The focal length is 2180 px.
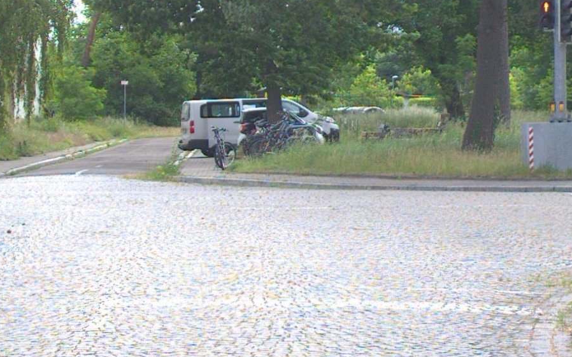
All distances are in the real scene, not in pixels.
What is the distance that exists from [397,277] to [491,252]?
138 inches

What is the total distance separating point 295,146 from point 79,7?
62.9 feet

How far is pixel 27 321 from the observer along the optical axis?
50.8 ft

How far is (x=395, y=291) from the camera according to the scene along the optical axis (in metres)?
17.8

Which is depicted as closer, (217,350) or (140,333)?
(217,350)

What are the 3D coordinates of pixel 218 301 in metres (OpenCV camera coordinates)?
(-0.52, 0.94, 16.80)

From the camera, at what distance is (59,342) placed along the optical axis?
1401 cm

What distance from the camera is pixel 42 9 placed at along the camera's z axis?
7168 cm

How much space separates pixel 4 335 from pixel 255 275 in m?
4.88

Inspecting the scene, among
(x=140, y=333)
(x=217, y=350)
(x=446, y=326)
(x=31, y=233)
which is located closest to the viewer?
(x=217, y=350)

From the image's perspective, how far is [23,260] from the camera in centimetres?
2155

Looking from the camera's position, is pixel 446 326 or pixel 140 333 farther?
pixel 446 326

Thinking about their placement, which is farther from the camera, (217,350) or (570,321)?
(570,321)

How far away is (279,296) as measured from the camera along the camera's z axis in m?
17.2

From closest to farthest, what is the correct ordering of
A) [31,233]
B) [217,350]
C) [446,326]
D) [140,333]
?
[217,350]
[140,333]
[446,326]
[31,233]

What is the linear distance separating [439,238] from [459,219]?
410 centimetres

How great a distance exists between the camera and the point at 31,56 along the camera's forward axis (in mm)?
71672

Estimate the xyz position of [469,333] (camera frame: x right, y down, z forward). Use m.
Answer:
(1.26, 1.05, 14.93)

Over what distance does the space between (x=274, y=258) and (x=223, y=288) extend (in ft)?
10.7

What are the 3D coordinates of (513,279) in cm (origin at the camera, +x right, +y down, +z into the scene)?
(200, 88, 1924)

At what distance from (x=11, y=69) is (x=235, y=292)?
58.1m

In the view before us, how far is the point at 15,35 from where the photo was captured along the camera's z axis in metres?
72.7

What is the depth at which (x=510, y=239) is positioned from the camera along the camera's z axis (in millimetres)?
24333
